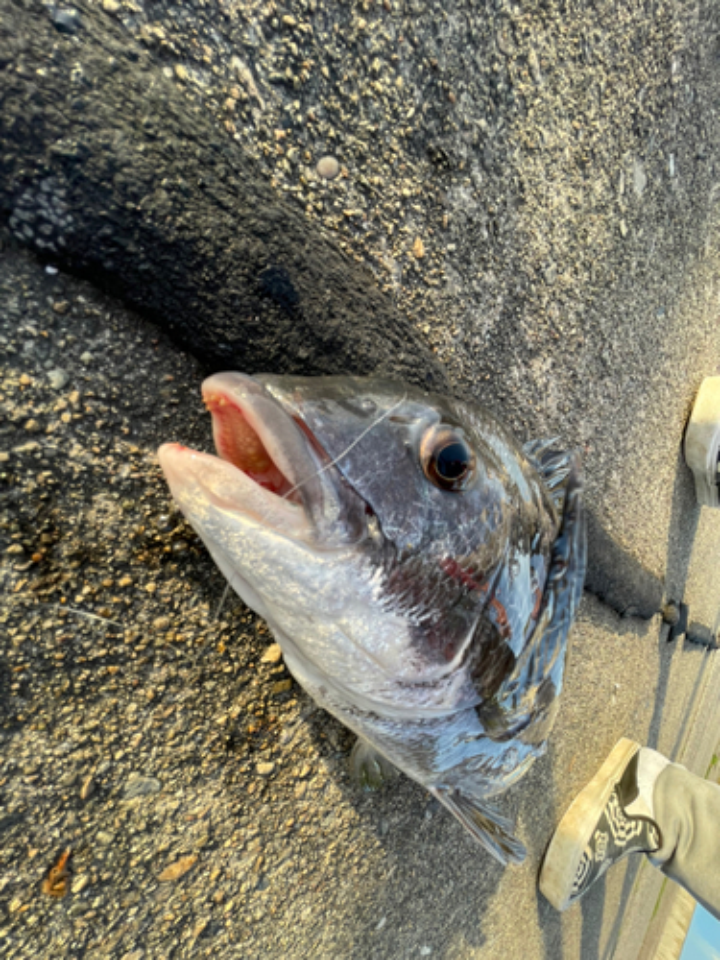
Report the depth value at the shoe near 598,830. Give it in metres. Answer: 0.761
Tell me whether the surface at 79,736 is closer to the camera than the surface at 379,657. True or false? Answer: false
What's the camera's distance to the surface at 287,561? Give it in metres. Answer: 0.255
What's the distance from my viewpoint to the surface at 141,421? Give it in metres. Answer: 0.334
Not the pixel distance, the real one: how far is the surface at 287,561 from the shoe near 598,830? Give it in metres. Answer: 0.741
